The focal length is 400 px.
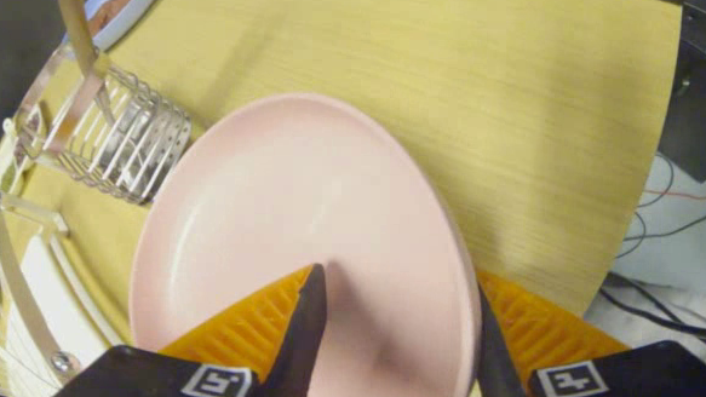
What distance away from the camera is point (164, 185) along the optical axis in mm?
215

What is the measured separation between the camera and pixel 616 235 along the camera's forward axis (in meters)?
0.146

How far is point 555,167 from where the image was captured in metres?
0.166

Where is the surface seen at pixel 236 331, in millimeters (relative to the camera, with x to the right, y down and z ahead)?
(-35, 47, 111)

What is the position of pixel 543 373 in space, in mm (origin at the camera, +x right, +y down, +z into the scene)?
(39, 47, 72)

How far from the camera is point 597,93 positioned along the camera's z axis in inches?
6.41

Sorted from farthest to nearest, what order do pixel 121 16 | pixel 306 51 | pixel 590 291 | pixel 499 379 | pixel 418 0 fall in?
pixel 121 16 > pixel 306 51 > pixel 418 0 > pixel 590 291 > pixel 499 379

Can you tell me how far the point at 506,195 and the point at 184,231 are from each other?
18.1 cm

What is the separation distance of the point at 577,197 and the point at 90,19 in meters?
0.647

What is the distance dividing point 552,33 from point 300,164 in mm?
158

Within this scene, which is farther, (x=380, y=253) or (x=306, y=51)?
(x=306, y=51)

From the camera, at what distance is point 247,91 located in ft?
0.859

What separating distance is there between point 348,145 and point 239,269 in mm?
96

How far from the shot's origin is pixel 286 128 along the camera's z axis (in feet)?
0.628

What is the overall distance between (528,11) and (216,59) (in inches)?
9.42

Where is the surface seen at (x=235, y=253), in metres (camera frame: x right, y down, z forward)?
(-0.063, 0.036, 0.206)

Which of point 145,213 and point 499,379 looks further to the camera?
point 145,213

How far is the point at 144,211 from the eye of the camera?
0.261m

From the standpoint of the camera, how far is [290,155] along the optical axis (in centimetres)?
19.3

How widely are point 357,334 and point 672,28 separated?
0.785 ft

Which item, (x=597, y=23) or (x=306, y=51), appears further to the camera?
(x=306, y=51)

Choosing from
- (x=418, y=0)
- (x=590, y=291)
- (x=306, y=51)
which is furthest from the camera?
(x=306, y=51)

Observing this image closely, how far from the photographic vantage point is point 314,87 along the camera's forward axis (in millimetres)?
238
